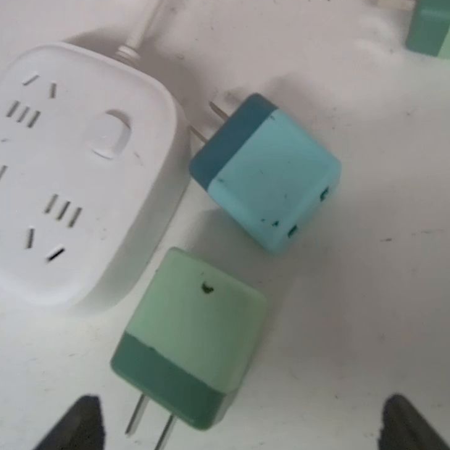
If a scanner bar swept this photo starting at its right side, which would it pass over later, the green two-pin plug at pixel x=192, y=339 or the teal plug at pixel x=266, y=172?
the green two-pin plug
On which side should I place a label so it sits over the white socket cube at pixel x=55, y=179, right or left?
left
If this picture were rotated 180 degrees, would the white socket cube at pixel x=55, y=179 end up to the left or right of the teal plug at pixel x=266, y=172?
right
